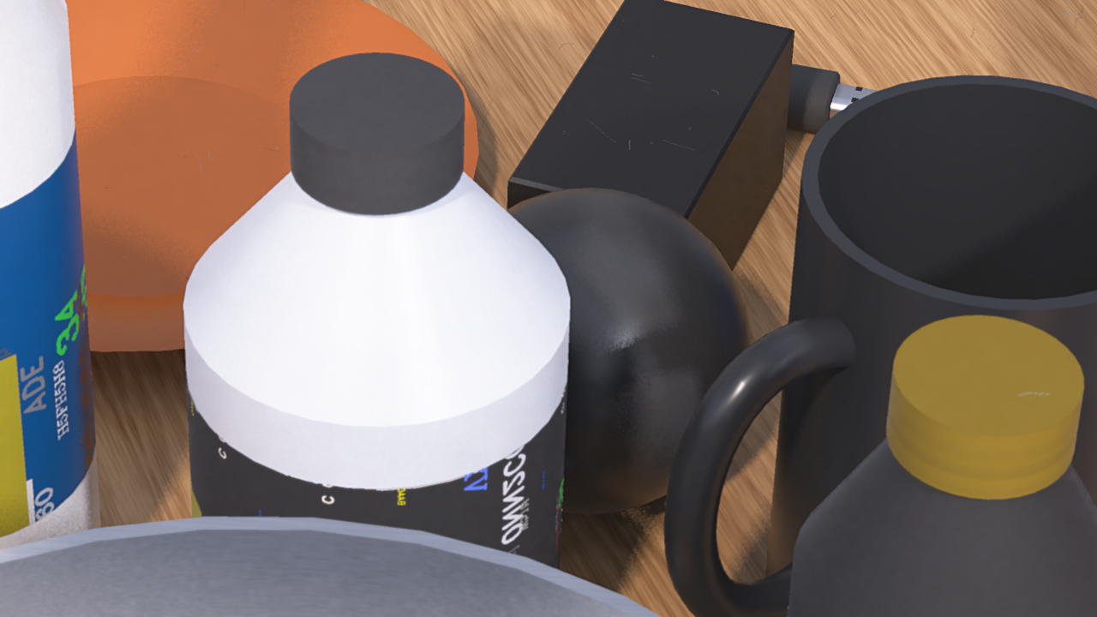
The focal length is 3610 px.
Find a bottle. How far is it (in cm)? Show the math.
Position in the image: (380, 330)
Opposite edges: (184, 299), (569, 315)
Apparent span = sqrt((569 - 184)^2 + (315 - 299)^2) = 385 px
Real span: about 6.8 cm
Distance = focal length * real span / apparent span = 3610 * 6.8 / 385 = 63.8 cm
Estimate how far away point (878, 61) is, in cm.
88.2
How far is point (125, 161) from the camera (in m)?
0.83
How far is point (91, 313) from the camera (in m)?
0.78
